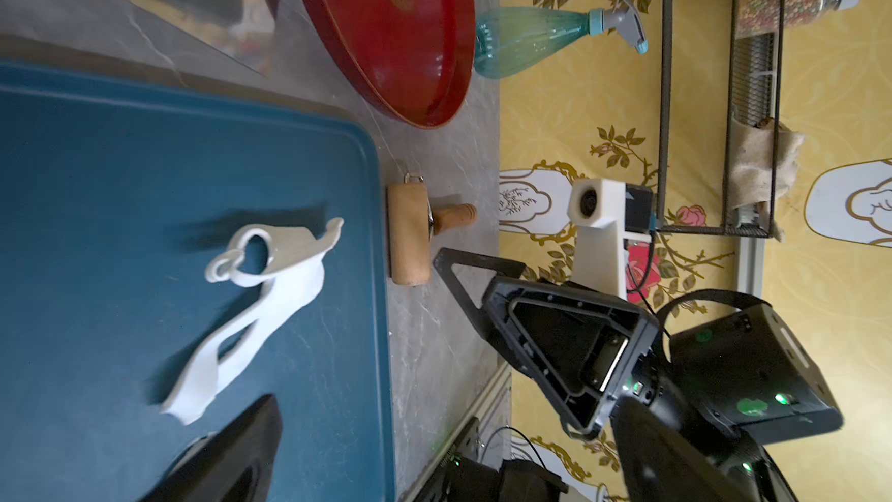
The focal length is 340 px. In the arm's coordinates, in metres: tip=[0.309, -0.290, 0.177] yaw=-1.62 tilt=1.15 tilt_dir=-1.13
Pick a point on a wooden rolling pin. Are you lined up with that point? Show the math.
Wooden rolling pin: at (413, 229)
Spot straight below the gripper: (150, 325)
Gap right in the image ≈ 0.200 m
Gap up in the image ≈ 0.037 m
Image right, in the arm's axes = (cos(yaw), sin(yaw)) = (cos(-1.62), sin(-1.62)) = (-0.049, -0.999)
Image up, in the arm's axes = (-sin(yaw), cos(yaw)) = (0.999, -0.049)
Move = gap right · image right + gap up · image up = 0.200 · (-0.049, -0.999) + 0.037 · (0.999, -0.049) = (0.027, -0.202) m
Goal = tip + move = (0.309, -0.290) + (0.027, -0.202) = (0.336, -0.492) m
Distance to move = √(0.027² + (-0.202)²) = 0.204 m
Lined up (within 0.02 m)? 0.204 ≥ 0.02, so no
